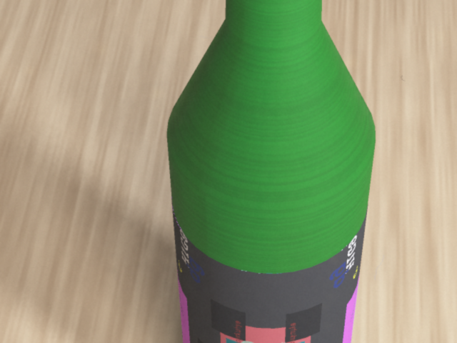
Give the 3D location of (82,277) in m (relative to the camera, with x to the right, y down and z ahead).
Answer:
(-0.077, 0.056, 0.603)

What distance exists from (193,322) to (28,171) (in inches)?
8.46

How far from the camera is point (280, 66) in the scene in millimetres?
369

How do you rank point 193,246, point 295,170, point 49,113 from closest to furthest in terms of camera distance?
point 295,170, point 193,246, point 49,113

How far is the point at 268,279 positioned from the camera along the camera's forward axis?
42.2 centimetres

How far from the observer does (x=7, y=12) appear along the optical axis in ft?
2.436

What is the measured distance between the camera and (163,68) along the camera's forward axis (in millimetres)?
707

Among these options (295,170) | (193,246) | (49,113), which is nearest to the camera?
(295,170)

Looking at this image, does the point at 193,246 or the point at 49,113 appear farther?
the point at 49,113

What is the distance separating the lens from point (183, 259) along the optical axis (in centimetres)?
44.7

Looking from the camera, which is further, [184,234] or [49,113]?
[49,113]

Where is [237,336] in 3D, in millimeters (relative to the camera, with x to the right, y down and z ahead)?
(4, 66, 455)

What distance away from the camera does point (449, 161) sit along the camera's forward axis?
0.653 meters

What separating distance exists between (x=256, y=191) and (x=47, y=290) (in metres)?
0.240

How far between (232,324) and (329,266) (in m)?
0.049

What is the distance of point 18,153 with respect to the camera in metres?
0.662

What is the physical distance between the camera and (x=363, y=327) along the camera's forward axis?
581 mm

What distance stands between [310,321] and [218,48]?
12.6 cm

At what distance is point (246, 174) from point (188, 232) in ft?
0.164

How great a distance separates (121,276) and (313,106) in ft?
0.827

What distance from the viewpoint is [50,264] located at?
0.610 meters

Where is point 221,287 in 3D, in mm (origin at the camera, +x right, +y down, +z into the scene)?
(-3, 44, 435)

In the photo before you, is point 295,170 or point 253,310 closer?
point 295,170
